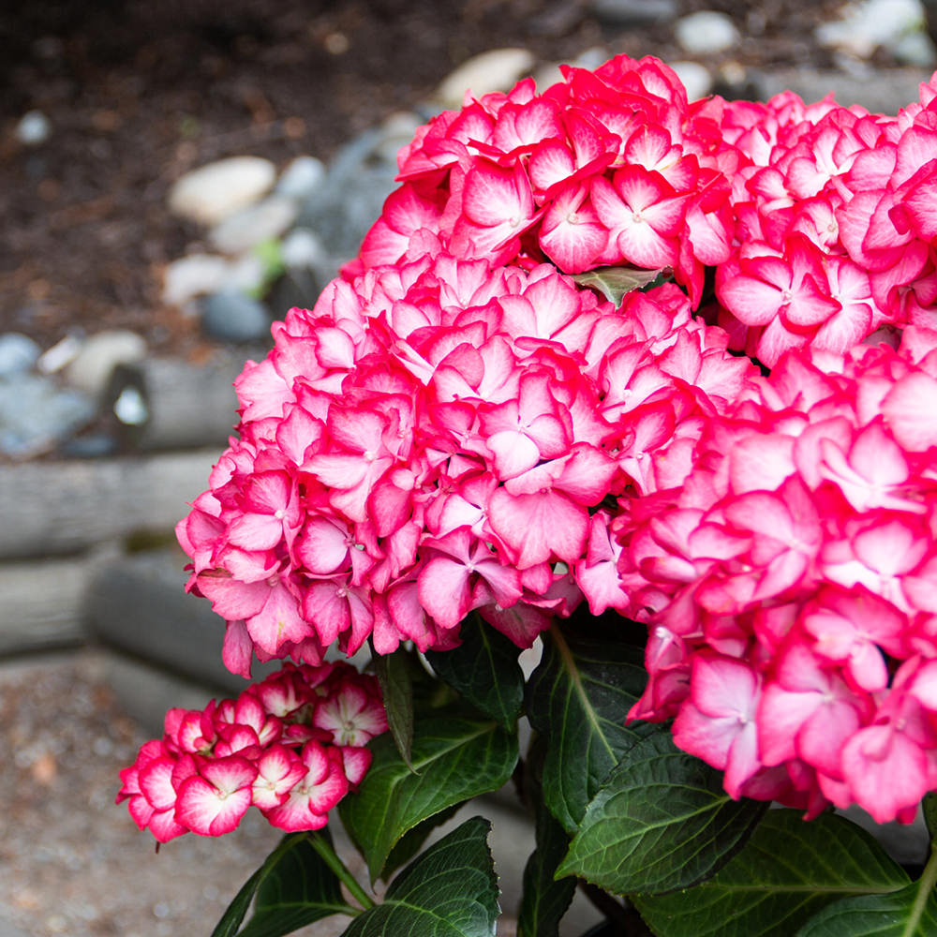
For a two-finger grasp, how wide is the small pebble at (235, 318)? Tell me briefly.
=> Looks like 5.2 cm.
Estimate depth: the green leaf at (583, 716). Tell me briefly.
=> 53.6 cm.
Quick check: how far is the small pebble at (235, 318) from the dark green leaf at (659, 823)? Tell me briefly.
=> The distance is about 82.3 cm.
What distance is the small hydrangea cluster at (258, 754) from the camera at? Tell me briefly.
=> Depth: 54.6 cm.
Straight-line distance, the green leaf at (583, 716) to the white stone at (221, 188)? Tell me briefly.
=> That's roughly 100.4 cm.
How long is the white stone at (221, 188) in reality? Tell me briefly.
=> Around 9.9 cm, longest side.
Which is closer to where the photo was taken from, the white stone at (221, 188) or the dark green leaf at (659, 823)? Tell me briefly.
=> Closer: the dark green leaf
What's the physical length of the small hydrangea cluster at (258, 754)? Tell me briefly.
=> It's 9.4 cm long.
